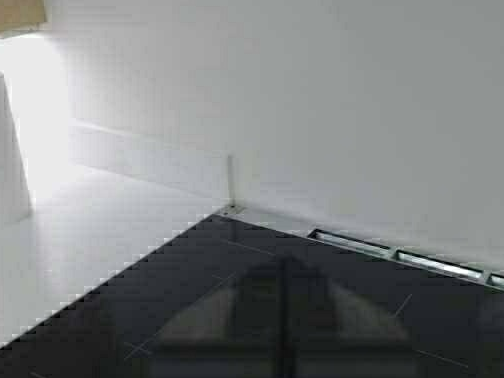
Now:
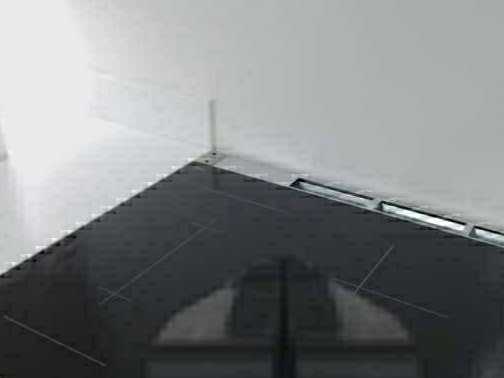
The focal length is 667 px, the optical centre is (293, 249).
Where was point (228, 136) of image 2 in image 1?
[245, 190]
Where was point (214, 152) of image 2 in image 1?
[232, 205]
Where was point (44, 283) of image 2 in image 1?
[69, 339]
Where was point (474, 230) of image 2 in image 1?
[491, 278]
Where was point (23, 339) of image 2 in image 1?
out of view
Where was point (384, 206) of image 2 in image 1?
[400, 255]
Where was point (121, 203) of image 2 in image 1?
[142, 259]
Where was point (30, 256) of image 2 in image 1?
[54, 312]
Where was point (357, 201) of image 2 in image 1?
[373, 251]
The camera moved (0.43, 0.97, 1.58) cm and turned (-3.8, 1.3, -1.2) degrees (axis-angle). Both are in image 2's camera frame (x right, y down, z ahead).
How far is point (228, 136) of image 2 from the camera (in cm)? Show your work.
Same point in image 1: (245, 190)
Lens distortion: small
Without the rotation = (245, 190) rotated by (3.8, -1.3, 1.2) degrees = (231, 144)
Parallax in y = 144 - 136 = 8 px, too small to triangulate
Depth ~ 100.2 cm
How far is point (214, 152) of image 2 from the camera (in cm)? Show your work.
Same point in image 1: (232, 205)
Lens distortion: small
Without the rotation = (232, 205) rotated by (3.8, -1.3, 1.2) degrees = (218, 159)
Parallax in y = 159 - 152 = 7 px, too small to triangulate
Depth ~ 103.0 cm
